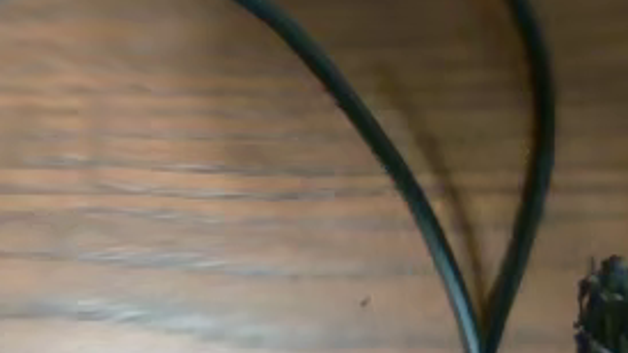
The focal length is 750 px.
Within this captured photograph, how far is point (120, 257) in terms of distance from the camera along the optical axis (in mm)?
185

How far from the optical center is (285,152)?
184 millimetres

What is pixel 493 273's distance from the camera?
0.605 feet

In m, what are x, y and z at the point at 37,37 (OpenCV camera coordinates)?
(-0.071, -0.036, 0.183)

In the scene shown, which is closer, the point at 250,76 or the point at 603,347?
the point at 603,347

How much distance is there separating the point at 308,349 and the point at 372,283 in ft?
0.073

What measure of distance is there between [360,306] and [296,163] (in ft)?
0.122

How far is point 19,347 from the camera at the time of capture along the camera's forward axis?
0.185 metres

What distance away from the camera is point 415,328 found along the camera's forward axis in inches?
7.28

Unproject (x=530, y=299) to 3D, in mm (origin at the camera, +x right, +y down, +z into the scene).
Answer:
(50, 28, 184)

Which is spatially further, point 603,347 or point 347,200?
point 347,200

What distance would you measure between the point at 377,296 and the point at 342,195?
0.025m

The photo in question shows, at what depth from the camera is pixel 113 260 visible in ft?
0.606

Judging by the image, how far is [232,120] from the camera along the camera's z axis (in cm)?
18.3

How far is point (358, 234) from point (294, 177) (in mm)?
21

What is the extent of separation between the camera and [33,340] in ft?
0.608

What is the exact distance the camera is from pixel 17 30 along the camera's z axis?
183 millimetres

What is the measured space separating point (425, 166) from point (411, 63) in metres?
0.025

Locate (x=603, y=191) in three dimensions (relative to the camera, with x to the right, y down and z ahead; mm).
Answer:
(67, 3, 184)

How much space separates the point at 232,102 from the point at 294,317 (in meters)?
0.054
